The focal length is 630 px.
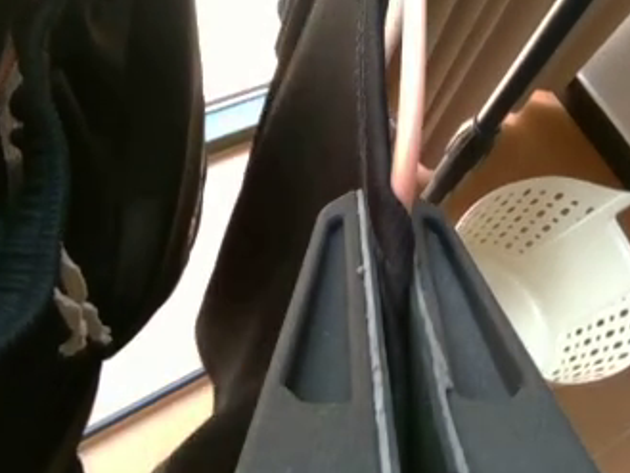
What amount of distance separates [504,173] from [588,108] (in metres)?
0.336

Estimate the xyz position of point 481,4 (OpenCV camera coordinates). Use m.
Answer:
(0.250, -0.348, 0.922)

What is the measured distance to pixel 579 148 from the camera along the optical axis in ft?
5.585

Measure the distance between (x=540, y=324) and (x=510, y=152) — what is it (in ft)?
1.634

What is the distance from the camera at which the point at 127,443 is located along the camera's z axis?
116.2 cm

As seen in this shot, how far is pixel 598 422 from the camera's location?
1.350 meters

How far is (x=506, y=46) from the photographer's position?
105.9cm

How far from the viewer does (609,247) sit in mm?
1241

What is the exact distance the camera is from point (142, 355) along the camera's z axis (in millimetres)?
1236

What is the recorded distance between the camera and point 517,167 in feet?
5.366

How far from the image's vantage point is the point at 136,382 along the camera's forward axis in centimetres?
121.5

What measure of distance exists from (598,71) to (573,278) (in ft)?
2.110

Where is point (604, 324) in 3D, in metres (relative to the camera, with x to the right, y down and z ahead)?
(0.598, 0.183, 1.257)

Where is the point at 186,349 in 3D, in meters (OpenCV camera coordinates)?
(-0.258, 0.228, 1.255)

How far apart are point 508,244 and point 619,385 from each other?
42.2 centimetres

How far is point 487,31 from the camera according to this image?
997 millimetres

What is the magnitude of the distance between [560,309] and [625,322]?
0.598ft
